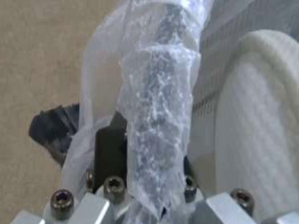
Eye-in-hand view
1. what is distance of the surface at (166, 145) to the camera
3.7 in from the camera.
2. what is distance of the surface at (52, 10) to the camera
23.8 in from the camera.
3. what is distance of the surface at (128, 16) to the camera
4.4 in from the camera.
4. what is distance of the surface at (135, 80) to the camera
3.9 in from the camera.
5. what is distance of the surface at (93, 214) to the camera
3.1 in from the camera.
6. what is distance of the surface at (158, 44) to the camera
3.7 in from the camera.
